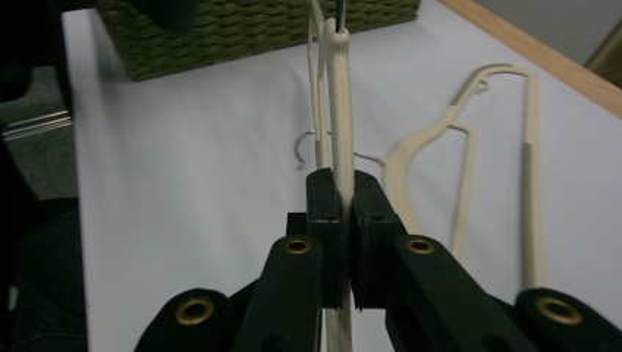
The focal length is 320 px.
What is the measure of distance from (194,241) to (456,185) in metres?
0.214

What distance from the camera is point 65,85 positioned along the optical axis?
1.086 feet

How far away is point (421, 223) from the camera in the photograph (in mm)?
244

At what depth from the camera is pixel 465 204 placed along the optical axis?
0.837ft

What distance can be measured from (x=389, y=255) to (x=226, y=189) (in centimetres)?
20.1

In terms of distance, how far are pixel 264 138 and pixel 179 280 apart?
0.460ft

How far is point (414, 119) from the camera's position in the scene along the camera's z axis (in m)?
0.316

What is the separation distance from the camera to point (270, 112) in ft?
1.034

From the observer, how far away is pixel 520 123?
31.8 cm

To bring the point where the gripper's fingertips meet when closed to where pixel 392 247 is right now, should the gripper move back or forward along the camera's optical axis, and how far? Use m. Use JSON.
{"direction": "back", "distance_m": 0.038}

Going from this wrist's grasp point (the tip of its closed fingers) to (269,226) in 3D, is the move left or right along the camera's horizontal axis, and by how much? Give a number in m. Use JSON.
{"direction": "left", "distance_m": 0.040}

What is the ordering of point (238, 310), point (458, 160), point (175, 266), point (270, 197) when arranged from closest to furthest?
point (238, 310) < point (175, 266) < point (270, 197) < point (458, 160)

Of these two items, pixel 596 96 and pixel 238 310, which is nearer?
pixel 238 310

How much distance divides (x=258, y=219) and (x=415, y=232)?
0.118 m

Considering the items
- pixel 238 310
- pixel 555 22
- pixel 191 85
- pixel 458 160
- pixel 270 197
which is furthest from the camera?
pixel 555 22

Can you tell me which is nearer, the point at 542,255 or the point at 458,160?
the point at 542,255

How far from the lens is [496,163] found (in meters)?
0.284

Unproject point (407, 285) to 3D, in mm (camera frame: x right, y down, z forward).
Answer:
(20, 22, 65)

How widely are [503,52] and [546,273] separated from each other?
0.963 feet

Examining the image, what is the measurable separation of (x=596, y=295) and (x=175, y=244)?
11.51 inches

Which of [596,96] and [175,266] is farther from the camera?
[596,96]

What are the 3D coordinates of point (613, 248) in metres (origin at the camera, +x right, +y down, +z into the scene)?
(0.227, 0.055, 0.237)

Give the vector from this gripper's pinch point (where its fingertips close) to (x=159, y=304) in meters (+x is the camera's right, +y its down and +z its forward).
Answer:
(-0.105, 0.075, 0.089)

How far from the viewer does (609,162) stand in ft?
0.951

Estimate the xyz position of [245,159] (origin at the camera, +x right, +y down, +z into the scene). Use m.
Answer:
(-0.056, -0.014, 0.278)

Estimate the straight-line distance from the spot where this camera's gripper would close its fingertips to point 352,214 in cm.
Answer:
2.5

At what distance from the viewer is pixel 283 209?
0.248m
